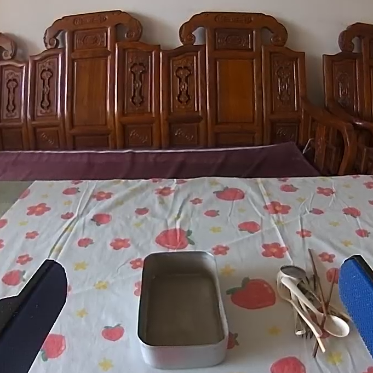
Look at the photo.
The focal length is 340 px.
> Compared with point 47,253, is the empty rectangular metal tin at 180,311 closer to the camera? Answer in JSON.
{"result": true}
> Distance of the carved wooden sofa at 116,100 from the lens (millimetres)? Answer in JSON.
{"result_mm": 1567}
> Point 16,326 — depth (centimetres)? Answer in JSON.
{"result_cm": 8.0}
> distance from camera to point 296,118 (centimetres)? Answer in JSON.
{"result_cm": 155.2}
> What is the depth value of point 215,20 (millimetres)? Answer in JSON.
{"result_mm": 1454}
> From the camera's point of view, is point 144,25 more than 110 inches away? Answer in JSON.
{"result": false}
